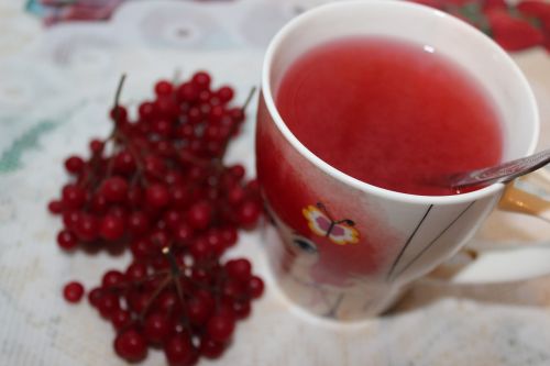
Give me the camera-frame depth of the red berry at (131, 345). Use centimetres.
24.3 centimetres

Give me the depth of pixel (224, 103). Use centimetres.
30.0 centimetres

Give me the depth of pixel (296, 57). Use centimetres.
24.5 centimetres

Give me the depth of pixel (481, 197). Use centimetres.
20.7 centimetres

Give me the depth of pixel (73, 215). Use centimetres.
26.1 centimetres

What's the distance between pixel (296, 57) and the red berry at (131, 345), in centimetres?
9.4 centimetres

